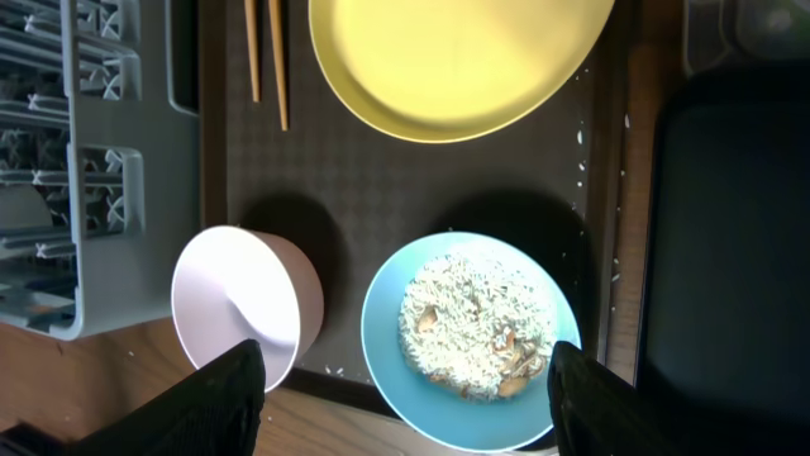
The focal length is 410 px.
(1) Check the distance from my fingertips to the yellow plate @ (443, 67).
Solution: 8.3 in.
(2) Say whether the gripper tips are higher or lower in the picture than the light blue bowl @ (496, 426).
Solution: Higher.
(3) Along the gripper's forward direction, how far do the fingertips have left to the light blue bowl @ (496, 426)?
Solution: 3.8 in.
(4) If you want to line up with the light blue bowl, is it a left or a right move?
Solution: Right.
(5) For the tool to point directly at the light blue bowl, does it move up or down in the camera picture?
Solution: Down.
